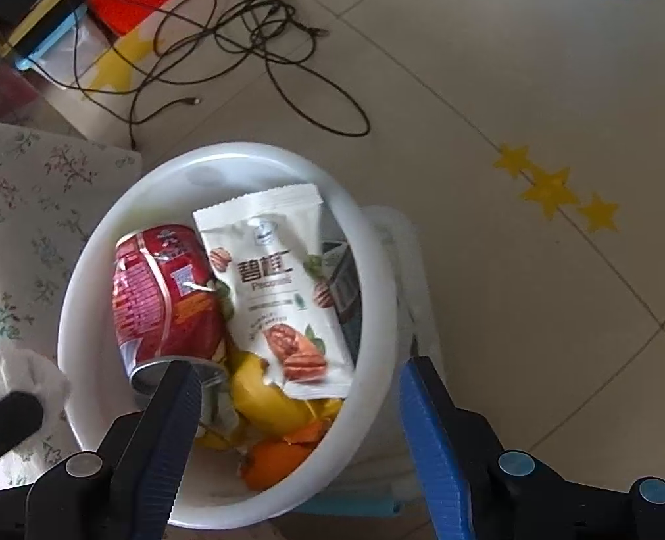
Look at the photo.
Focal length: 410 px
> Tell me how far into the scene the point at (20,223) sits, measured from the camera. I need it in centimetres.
29.7 centimetres.
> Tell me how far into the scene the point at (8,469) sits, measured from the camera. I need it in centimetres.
20.7 centimetres.
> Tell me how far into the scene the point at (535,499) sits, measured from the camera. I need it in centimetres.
6.6 centimetres.
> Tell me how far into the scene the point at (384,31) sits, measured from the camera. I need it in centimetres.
57.0 centimetres.
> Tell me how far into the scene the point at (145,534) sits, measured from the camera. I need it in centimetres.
6.5 centimetres.
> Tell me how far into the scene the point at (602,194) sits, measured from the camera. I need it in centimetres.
43.3 centimetres.
